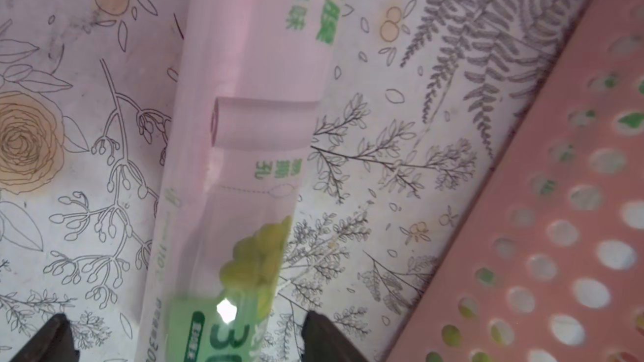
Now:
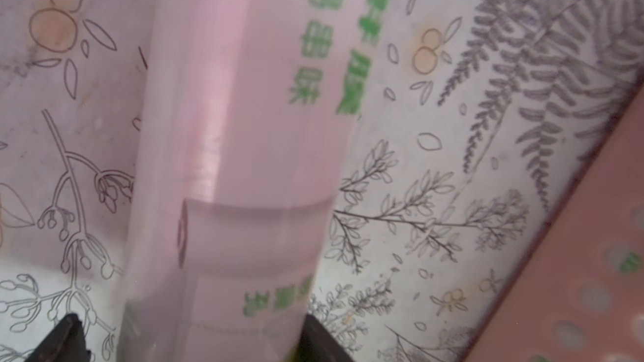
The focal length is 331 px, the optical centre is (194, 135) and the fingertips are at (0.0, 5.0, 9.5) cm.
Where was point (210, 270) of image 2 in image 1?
[233, 145]
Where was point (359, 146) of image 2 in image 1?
[340, 97]
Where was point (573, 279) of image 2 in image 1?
[509, 206]
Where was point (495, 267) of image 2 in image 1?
[451, 204]
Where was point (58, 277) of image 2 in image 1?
[104, 195]
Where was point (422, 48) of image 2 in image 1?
[387, 21]
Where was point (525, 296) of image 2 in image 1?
[474, 226]
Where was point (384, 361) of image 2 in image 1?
[363, 283]
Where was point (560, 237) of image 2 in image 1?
[501, 177]
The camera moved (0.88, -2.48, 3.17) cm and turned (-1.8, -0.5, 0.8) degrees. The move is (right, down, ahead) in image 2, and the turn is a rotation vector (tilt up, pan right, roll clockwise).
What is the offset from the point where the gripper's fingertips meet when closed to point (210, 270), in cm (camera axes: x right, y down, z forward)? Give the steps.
In image 1: (233, 145)
Lens distortion: small
With the camera's turn undone = (233, 145) rotated by (1.8, 0.5, -0.8) degrees = (236, 134)
Disparity in y = 134 - 270 = -136 px
Pixels from centre = 134 - 135 = -1 px
Depth = (focal length · move down - pixels from centre · move ahead) / disparity = (331 · (-2.48) - (-1) · 3.17) / (-136) = (-820.88 - (-3.17)) / (-136) = -817.71 / (-136) = 6.0 cm
Right of the camera ≈ 0.3 cm
Down from the camera ≈ 2.3 cm
Offset = (right, down, depth) - fingertips = (0.3, 2.3, 6.0) - (0.0, 5.0, 9.5) = (0.3, -2.7, -3.5) cm
Would closing now pinch that exact spot? no
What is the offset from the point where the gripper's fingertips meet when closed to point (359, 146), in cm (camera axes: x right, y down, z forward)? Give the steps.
In image 1: (340, 97)
Lens distortion: small
With the camera's turn undone = (340, 97) rotated by (1.8, 0.5, -0.8) degrees = (343, 84)
Disparity in y = 84 - 146 = -62 px
Pixels from centre = 84 - 135 = -51 px
Depth = (focal length · move down - pixels from centre · move ahead) / disparity = (331 · (-2.48) - (-51) · 3.17) / (-62) = (-820.88 - (-161.67)) / (-62) = -659.21 / (-62) = 10.6 cm
Right of the camera = (x - centre x) · depth / focal length = (359 - 194) · 10.6 / 331 = 5.3 cm
Down from the camera = (y - centre y) · depth / focal length = (146 - 135) · 10.6 / 331 = 0.4 cm
Offset = (right, down, depth) - fingertips = (5.3, 0.4, 10.6) - (0.0, 5.0, 9.5) = (5.3, -4.6, 1.1) cm
Would closing now pinch that exact spot? no
